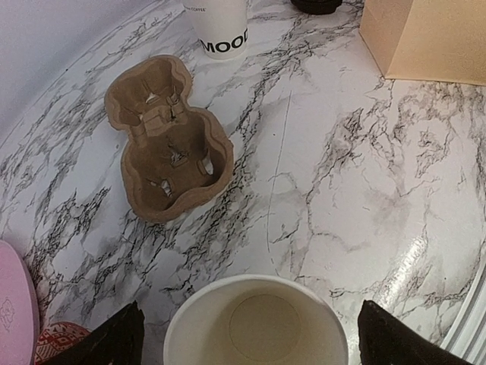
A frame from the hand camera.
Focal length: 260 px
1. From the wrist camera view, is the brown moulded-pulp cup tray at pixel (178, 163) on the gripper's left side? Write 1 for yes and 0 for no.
1
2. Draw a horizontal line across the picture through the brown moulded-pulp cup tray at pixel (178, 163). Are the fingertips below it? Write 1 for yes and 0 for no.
1
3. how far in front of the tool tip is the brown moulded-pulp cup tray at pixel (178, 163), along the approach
7.3 inches
